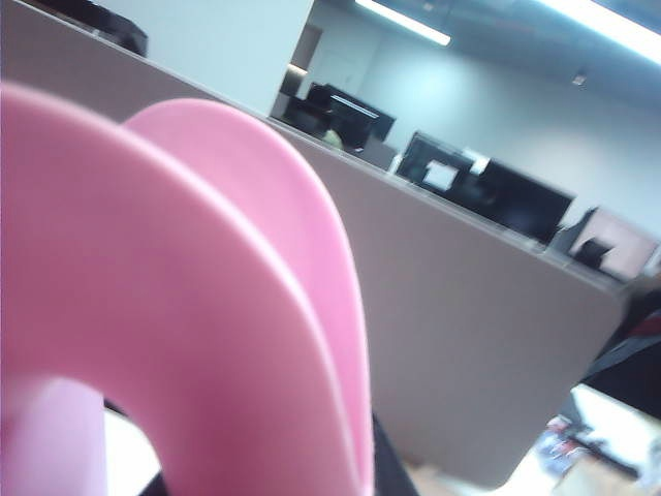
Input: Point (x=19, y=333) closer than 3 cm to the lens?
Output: No.
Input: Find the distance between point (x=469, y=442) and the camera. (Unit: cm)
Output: 67.1 cm.
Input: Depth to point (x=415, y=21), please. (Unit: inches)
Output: 185.8 in.
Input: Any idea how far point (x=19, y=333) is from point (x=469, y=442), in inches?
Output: 27.5 in.
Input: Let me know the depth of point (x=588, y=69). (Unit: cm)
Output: 418.8 cm.
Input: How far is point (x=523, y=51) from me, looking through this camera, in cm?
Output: 443.7 cm.
